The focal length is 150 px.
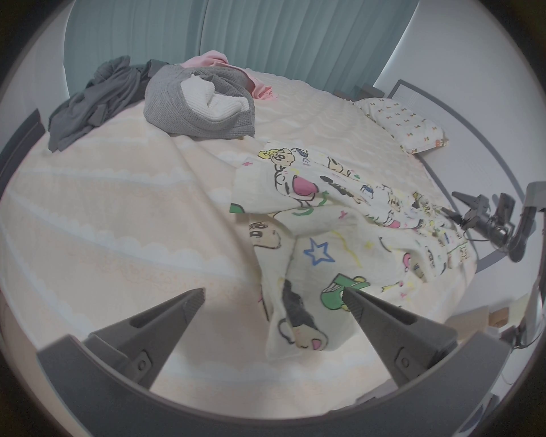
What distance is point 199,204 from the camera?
0.126m

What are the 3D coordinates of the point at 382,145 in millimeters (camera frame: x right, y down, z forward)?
(425, -282, 449)

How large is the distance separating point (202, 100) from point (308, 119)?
271 millimetres

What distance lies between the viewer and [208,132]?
17.4 cm

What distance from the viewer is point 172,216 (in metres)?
0.115

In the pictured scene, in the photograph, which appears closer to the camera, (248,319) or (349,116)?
(248,319)

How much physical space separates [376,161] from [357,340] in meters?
0.387

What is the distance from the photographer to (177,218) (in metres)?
0.116

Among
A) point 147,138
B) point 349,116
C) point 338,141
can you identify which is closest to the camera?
point 147,138

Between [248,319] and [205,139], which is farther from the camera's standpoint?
[205,139]

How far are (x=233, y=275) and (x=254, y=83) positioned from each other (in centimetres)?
41.2

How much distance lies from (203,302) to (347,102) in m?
1.350

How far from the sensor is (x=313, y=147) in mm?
237

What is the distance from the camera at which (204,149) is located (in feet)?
0.549

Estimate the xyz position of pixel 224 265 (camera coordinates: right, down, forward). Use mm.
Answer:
(-36, 36, 107)

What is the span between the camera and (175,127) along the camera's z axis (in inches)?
6.48

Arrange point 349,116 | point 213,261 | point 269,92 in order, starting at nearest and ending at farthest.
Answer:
1. point 213,261
2. point 269,92
3. point 349,116

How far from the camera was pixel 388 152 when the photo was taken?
42.6 cm

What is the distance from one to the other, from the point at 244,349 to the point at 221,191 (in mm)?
134

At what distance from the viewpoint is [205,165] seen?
152 millimetres

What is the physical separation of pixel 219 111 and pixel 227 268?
18.6 cm

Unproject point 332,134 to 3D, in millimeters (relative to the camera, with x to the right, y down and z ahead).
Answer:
(145, -202, 309)
